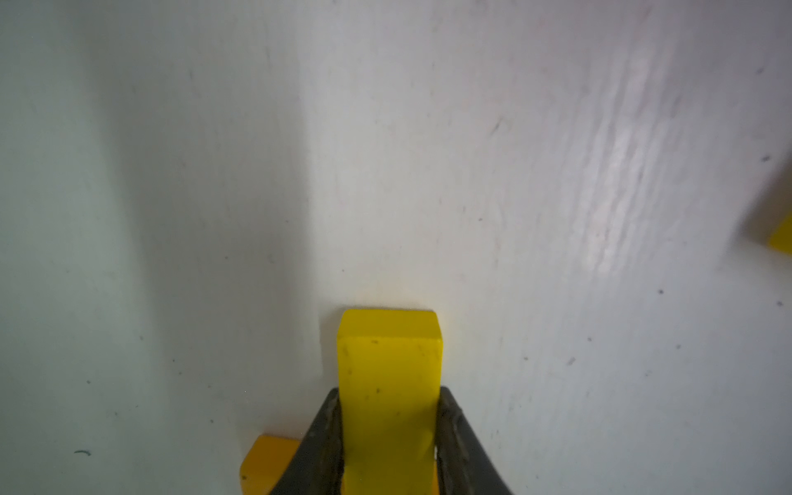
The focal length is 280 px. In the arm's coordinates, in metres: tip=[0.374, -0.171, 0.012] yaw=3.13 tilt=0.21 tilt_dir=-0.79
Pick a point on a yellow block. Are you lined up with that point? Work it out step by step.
Yellow block: at (387, 364)
Spot straight below the gripper: (391, 401)
Error right in the image: about 0.000 m
Error up in the image: about 0.022 m
Image right, in the arm's axes = (cos(yaw), sin(yaw)) = (cos(3.13), sin(3.13)) = (-1.000, 0.012)
Image up, in the arm's axes = (-sin(yaw), cos(yaw)) = (-0.012, -1.000)
Move = error right * image right + error up * image up = 0.000 * (-1.000, 0.012) + 0.022 * (-0.012, -1.000) = (0.000, -0.022) m
Target = tip + move = (0.374, -0.171) + (0.000, -0.022) = (0.374, -0.193) m
Distance to move = sqrt(0.000^2 + (-0.022)^2) = 0.022 m
Lined up (within 0.02 m)? 0.022 >= 0.02, so no
